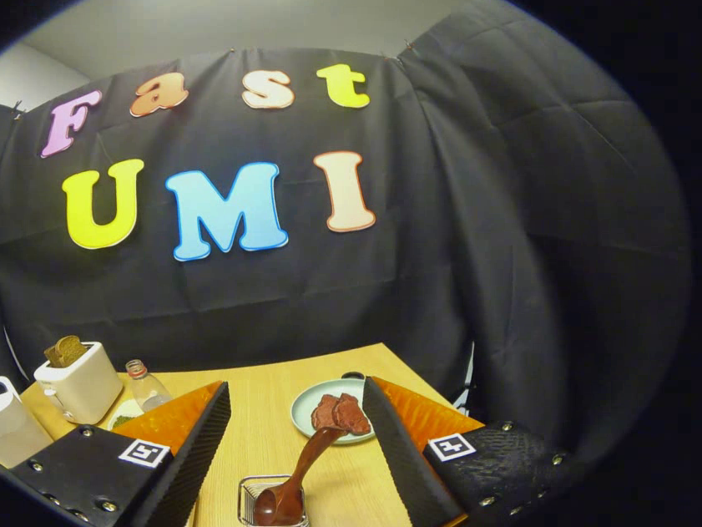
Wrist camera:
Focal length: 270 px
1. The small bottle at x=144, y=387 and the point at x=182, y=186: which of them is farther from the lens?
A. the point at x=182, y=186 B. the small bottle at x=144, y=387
A.
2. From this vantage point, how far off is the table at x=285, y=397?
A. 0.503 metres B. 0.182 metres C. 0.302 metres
A.
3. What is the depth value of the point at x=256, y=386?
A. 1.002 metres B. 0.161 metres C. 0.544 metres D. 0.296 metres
C.
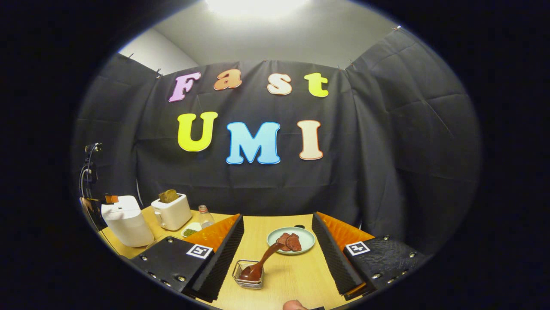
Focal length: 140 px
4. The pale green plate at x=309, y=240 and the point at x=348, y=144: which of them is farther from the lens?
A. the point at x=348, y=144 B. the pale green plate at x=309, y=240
A.
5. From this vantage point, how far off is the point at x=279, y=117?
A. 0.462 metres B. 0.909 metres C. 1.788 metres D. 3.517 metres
B.
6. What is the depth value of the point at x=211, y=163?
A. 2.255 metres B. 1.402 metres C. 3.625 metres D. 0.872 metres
D.
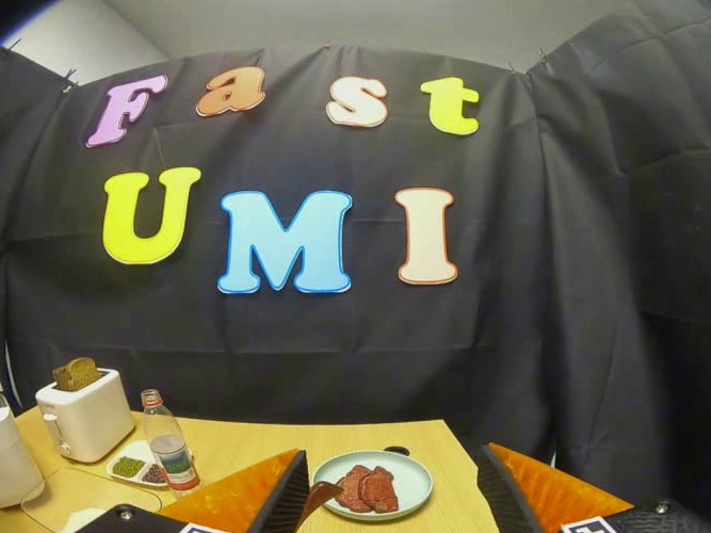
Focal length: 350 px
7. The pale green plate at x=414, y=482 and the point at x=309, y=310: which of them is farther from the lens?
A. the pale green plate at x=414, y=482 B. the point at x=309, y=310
B.
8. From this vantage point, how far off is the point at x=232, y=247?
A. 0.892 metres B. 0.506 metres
A.
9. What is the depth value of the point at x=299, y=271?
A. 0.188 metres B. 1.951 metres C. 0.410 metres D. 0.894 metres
D.
